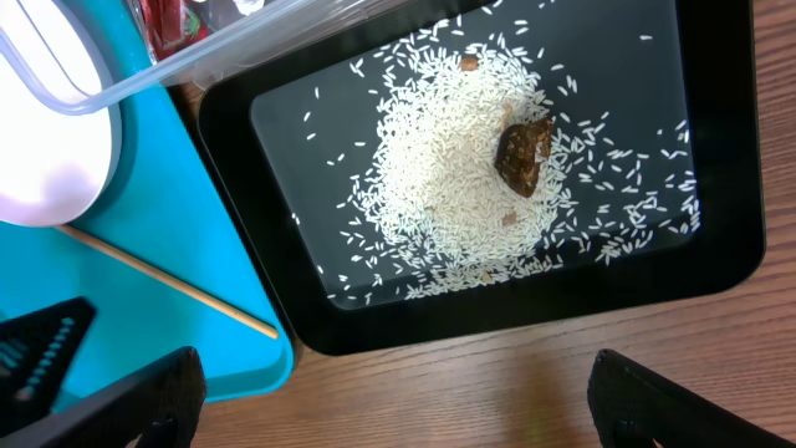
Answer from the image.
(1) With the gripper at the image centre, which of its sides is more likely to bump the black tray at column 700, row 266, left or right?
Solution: Right
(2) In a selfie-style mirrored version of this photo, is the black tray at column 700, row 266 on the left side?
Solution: Yes
